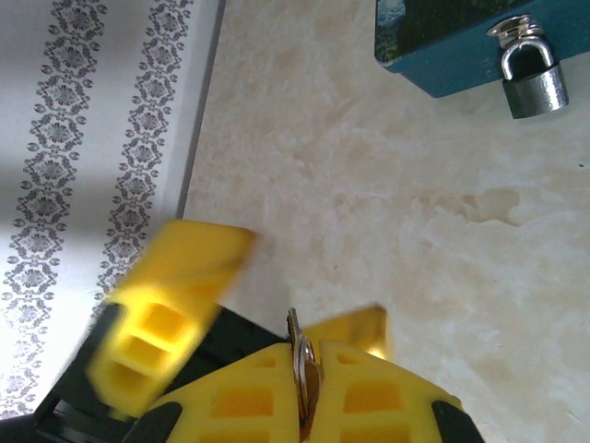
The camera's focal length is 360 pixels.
viewer distance to the padlock at 536,94 ... 231 mm
the padlock at 536,94 longest visible dimension ... 50 mm
